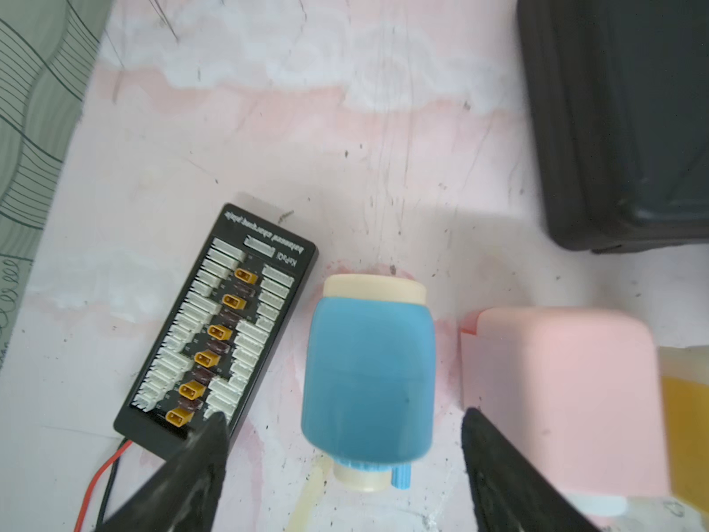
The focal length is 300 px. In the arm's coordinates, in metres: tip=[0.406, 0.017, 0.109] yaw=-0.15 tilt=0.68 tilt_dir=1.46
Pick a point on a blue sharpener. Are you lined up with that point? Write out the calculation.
Blue sharpener: pixel (368, 377)
Spot straight below the gripper: (347, 414)
Offset right in the picture ≈ 0.007 m
Offset up in the picture ≈ 0.012 m
Picture right, in the arm's axes = (cos(yaw), sin(yaw)) = (cos(-0.15), sin(-0.15)) = (0.989, -0.149)
Picture up, in the arm's axes = (-sin(yaw), cos(yaw)) = (0.149, 0.989)
Move = offset right · picture right + offset up · picture up = 0.007 · (0.989, -0.149) + 0.012 · (0.149, 0.989) = (0.009, 0.011) m
New position = tip + move = (0.406, 0.017) + (0.009, 0.011) = (0.415, 0.028) m
Length of the move = √(0.009² + 0.011²) = 0.014 m
Lined up (within 0.02 m)? 0.014 < 0.02, so yes
